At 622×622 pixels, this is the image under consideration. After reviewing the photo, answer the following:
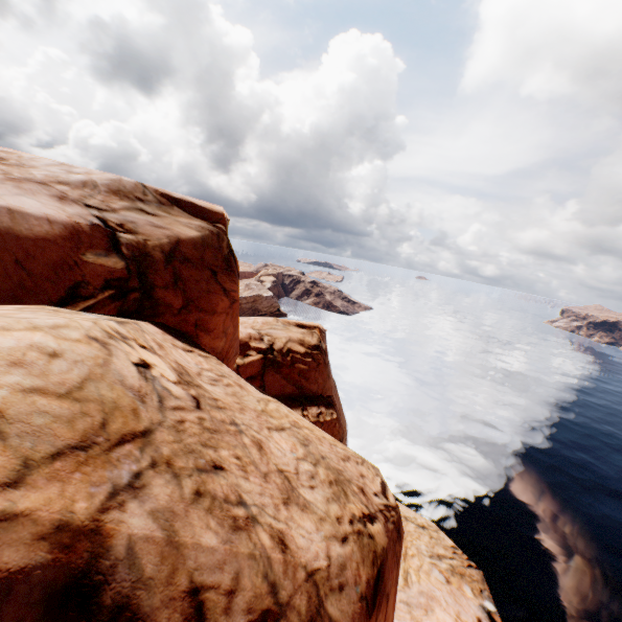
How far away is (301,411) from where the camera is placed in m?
24.3

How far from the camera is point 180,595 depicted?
3031 millimetres

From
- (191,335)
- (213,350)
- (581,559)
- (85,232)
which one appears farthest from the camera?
(581,559)

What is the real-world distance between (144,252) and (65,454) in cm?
656

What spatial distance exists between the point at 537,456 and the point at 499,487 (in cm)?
1455

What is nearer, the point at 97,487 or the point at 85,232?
the point at 97,487

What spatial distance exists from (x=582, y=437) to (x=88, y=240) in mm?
81623

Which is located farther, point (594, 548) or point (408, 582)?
point (594, 548)

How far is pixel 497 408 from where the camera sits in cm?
6775

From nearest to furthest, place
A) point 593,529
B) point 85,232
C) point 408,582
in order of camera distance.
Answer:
point 85,232
point 408,582
point 593,529

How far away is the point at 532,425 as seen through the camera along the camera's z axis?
62.7 metres

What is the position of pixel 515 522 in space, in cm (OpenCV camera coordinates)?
(2364, 2445, 3804)

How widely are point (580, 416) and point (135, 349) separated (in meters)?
91.8

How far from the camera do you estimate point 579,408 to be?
7548 centimetres

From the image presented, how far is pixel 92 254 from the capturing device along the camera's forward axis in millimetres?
7353

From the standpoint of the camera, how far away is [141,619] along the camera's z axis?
2.69 metres

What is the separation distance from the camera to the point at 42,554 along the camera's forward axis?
8.07 feet

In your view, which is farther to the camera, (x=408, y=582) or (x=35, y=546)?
(x=408, y=582)

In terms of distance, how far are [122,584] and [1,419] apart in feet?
5.81

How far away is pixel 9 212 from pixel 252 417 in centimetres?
599

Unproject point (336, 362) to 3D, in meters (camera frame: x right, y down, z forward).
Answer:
(5.78, 12.06, 77.77)

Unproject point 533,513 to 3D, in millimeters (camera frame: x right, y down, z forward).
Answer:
(26900, 24589, 39822)

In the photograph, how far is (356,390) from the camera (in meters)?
64.9
